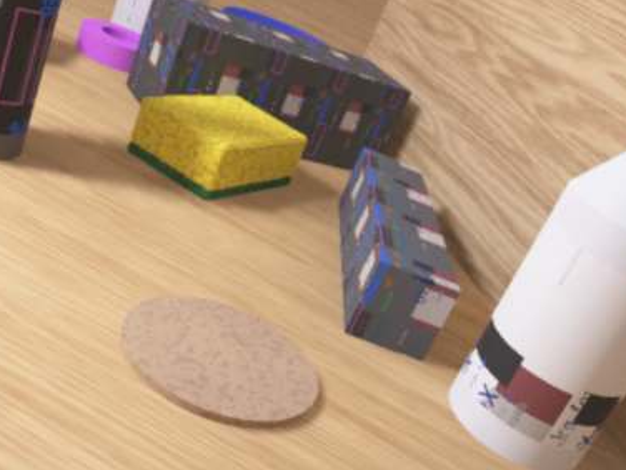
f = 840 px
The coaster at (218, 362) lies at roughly 34.0 cm from the camera.
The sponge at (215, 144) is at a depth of 48.7 cm.
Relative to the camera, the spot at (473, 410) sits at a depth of 37.8 cm.
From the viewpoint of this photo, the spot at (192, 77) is 57.6 cm away.
